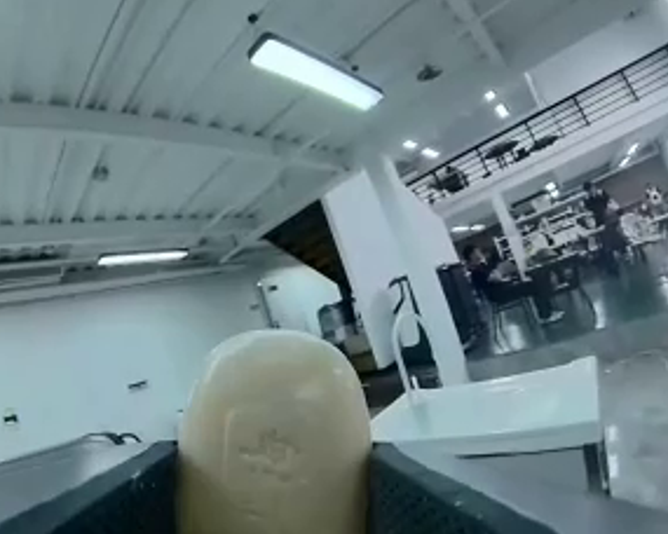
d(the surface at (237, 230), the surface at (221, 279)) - 1.5 m
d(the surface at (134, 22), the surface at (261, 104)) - 1.2 m
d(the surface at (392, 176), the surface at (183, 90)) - 2.3 m
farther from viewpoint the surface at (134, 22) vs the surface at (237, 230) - the surface at (237, 230)
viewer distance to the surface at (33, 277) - 3.4 m
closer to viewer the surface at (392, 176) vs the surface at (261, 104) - the surface at (261, 104)
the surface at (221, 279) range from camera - 5.9 m
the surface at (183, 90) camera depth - 2.1 m
